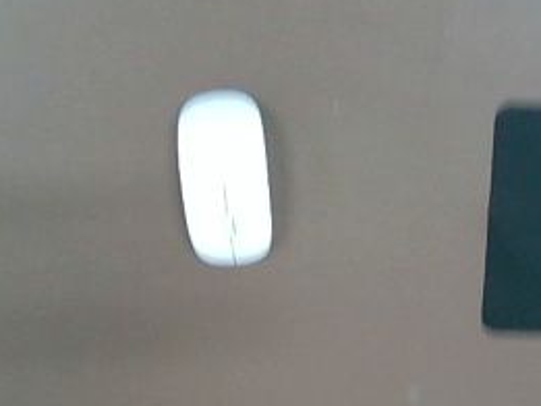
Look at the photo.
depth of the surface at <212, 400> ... 58.6 centimetres
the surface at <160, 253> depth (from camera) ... 56.9 centimetres
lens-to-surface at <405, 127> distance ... 53.9 centimetres
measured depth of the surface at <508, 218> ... 54.5 centimetres
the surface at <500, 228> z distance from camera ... 54.6 centimetres
